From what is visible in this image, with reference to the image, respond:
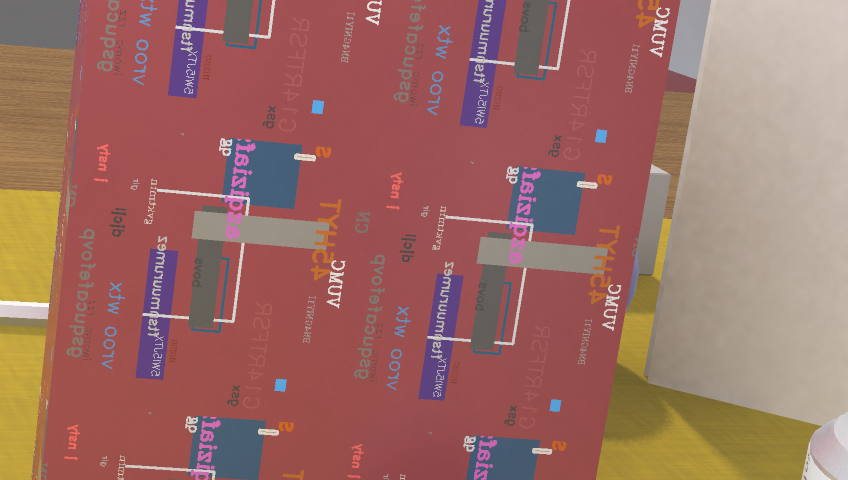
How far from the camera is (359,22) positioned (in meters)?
0.572

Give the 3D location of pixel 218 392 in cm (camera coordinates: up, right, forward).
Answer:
(-4.3, -5.8, 59.5)

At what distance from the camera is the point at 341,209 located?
58.6 centimetres

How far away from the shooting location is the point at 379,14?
57.3cm

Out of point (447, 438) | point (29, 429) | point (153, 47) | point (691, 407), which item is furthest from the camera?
point (691, 407)

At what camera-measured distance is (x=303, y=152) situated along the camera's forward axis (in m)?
0.580

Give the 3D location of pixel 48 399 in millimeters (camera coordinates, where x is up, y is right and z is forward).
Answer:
(-44, -104, 591)

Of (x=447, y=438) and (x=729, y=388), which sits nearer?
(x=447, y=438)

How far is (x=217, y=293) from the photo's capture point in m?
0.587

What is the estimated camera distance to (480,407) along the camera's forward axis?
61.1 centimetres

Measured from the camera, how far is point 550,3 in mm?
580

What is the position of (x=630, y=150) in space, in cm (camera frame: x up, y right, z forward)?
(2.5, 5.8, 59.7)

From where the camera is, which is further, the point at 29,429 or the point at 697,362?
the point at 697,362

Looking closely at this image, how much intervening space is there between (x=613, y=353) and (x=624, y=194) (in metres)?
0.048

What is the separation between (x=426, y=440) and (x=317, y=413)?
0.109 feet

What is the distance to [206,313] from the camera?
588 mm

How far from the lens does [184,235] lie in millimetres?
580

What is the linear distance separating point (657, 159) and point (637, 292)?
12.881ft

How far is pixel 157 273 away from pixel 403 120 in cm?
7.9

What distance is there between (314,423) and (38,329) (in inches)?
8.57

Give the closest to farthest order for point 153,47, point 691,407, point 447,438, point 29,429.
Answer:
point 153,47
point 447,438
point 29,429
point 691,407
